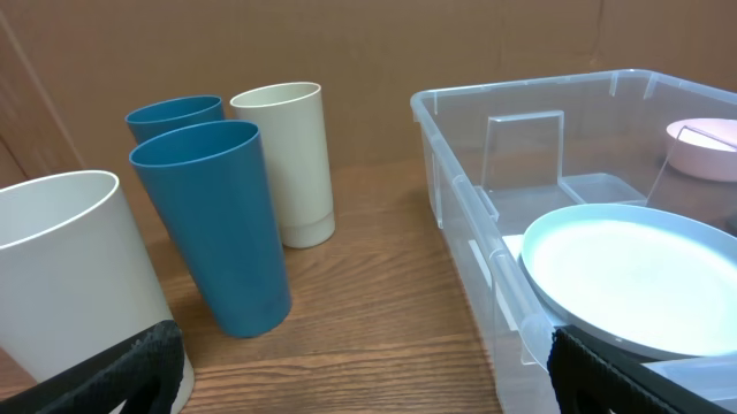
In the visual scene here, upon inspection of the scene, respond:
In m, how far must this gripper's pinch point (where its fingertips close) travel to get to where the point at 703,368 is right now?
0.12

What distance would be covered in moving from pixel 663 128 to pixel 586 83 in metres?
0.09

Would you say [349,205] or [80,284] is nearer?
[80,284]

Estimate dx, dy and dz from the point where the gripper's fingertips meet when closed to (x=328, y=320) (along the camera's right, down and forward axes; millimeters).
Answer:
(-35, 65, 234)

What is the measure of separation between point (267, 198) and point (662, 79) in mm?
426

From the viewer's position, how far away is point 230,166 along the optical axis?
0.24m

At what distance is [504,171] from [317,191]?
0.773 ft

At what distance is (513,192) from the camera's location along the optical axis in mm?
472

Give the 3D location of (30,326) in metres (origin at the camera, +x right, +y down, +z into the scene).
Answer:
(-0.167, 0.058, 0.183)

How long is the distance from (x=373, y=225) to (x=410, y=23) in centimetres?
29.3

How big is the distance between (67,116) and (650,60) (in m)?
0.89

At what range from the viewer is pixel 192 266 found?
0.28m

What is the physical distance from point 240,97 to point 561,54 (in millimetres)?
469

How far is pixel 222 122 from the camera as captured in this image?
0.30 meters

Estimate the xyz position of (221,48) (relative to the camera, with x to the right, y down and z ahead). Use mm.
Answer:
(-209, -225, 524)

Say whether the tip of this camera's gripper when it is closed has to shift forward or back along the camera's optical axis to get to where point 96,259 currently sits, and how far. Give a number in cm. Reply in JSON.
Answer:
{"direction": "forward", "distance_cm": 9.5}

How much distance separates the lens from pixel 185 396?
0.27 m

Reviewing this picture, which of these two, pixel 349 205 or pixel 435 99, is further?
pixel 349 205

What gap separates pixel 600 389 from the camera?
0.08 m

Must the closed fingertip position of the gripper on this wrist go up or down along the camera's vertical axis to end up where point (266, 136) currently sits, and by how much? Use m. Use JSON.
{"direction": "up", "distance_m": 0.101}

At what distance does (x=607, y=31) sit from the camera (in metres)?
0.54

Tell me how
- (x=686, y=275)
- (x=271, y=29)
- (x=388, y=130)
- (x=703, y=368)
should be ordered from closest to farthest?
(x=703, y=368)
(x=686, y=275)
(x=271, y=29)
(x=388, y=130)

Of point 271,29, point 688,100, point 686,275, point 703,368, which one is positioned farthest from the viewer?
point 271,29

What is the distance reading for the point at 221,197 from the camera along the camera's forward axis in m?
0.25

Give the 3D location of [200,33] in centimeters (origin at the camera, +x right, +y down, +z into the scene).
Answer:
(-23.4, -24.2, 51.4)

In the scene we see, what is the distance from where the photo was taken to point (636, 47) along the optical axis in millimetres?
556

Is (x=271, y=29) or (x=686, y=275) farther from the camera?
(x=271, y=29)
